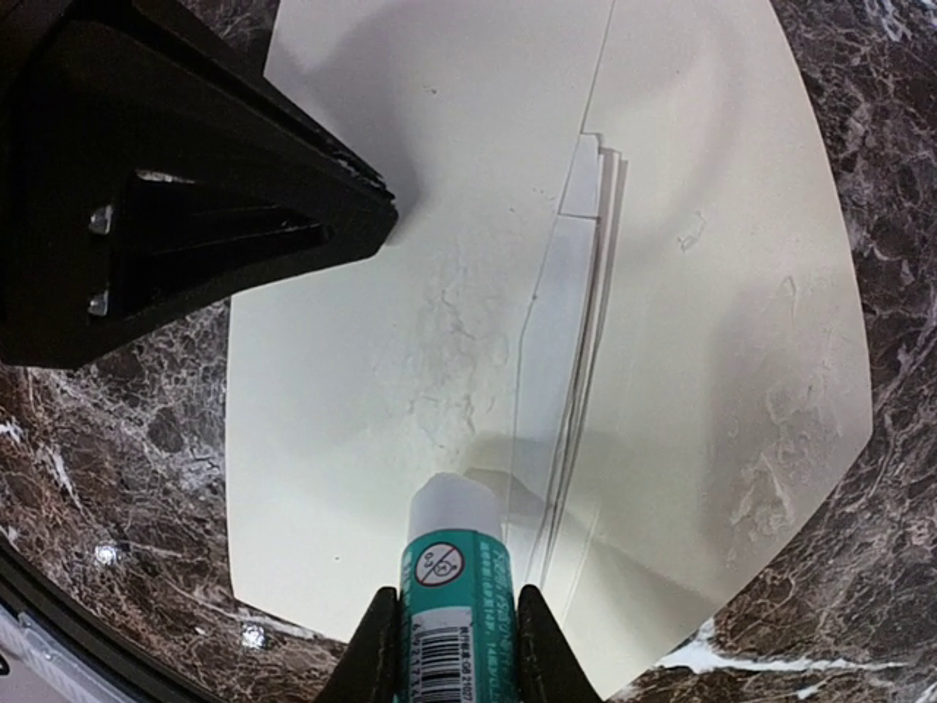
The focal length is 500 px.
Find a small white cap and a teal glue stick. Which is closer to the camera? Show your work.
Small white cap: pixel (450, 501), depth ~ 10.0 cm
Teal glue stick: pixel (460, 629), depth ~ 7.3 cm
Depths: 7.3 < 10.0
Closer: teal glue stick
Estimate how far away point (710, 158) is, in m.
0.103
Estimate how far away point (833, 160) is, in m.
0.097
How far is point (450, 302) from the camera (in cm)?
12.1
